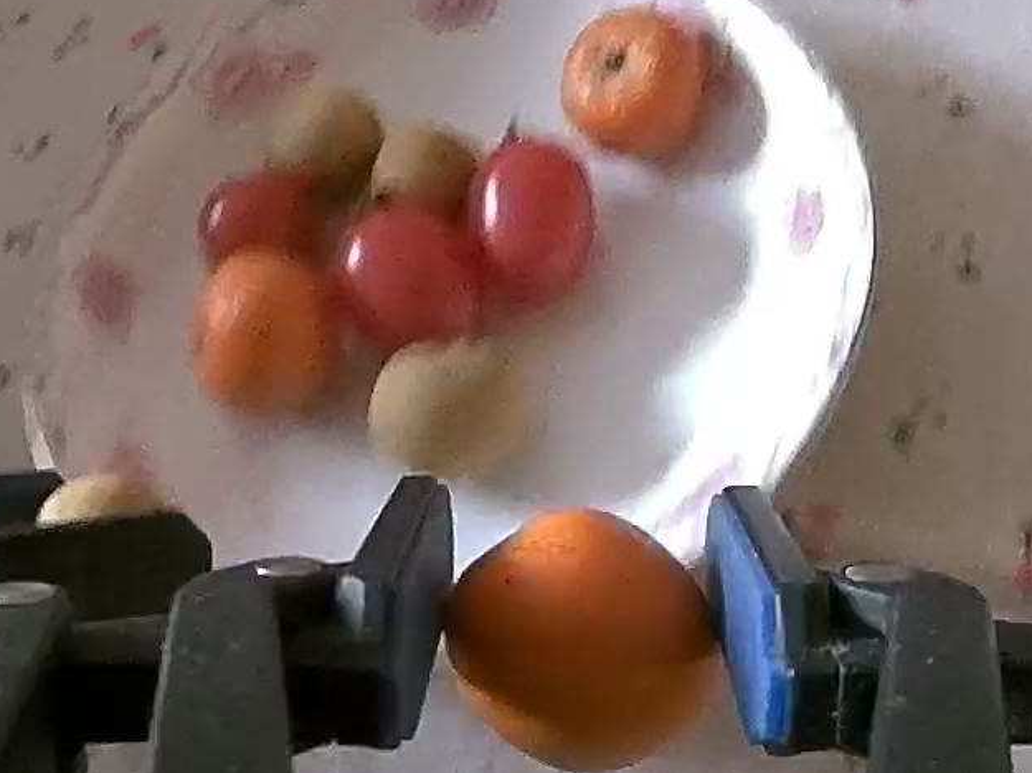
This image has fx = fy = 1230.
I'm about to grab the red tomato seen at (530, 192). How wide is it?
(1) 1.5 inches
(2) 1.0 inches
2
Checking: how far is the red tomato seen at (530, 192) from the white flowered plate seen at (687, 372)?
(1) 2.0 inches
(2) 1.0 inches
(3) 1.4 inches
1
Range to the red tomato seen at (530, 192)?
(1) 10.2 inches
(2) 18.7 inches
1
